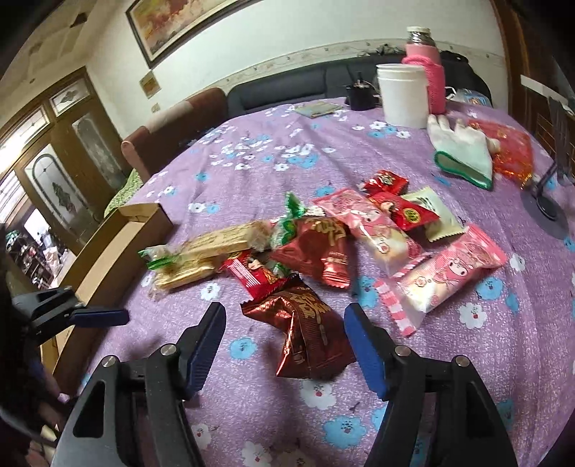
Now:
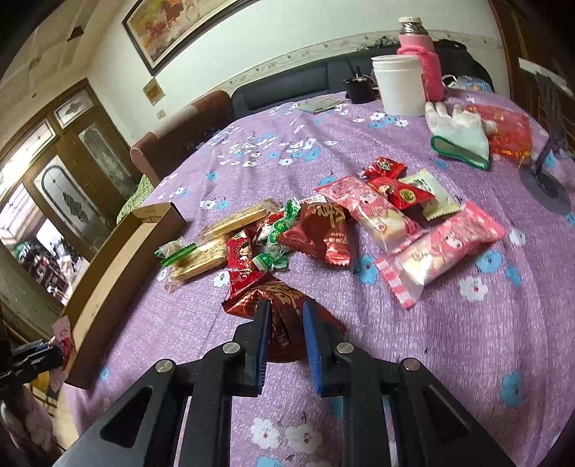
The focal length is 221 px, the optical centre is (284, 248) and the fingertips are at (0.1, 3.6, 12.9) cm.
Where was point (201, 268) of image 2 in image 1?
[187, 278]
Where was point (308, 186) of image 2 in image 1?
[304, 196]
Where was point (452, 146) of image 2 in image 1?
[456, 163]
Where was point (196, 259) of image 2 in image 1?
[182, 267]
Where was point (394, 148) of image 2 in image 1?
[396, 161]
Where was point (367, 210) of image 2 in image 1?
[369, 229]
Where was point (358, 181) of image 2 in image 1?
[359, 195]
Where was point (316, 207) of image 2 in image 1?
[315, 222]
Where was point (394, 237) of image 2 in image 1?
[396, 260]
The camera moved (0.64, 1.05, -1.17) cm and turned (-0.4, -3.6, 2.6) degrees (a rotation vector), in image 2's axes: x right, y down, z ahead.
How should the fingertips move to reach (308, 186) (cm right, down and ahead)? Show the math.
Same point in image 1: (304, 196)
Lens distortion: small
With the camera's turn undone = (304, 196) rotated by (0.4, 3.6, -2.6) degrees = (316, 193)
Disparity in x = 316 - 308 = 8 px, too small to triangulate
Estimated depth ≈ 23.9 cm
Right of the camera = (x - centre x) * depth / focal length = (308 - 284) * 23.9 / 221 = 2.6 cm
Down from the camera = (y - centre y) * depth / focal length = (186 - 248) * 23.9 / 221 = -6.7 cm
From the fingertips = (right, down, depth) - fingertips = (2.6, -6.7, 23.9) - (0.1, 3.6, 12.9) = (2.5, -10.3, 11.0) cm
Between the fingers? no
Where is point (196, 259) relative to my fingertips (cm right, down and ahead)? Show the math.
Same point in image 1: (182, 267)
Lens distortion: too large to triangulate
Estimated depth ≈ 21.4 cm
Right of the camera ≈ -9.0 cm
Down from the camera ≈ 1.1 cm
From the fingertips = (right, down, depth) - fingertips = (-9.0, 1.1, 21.4) - (0.1, 3.6, 12.9) = (-9.1, -2.5, 8.5) cm
Between the fingers? no
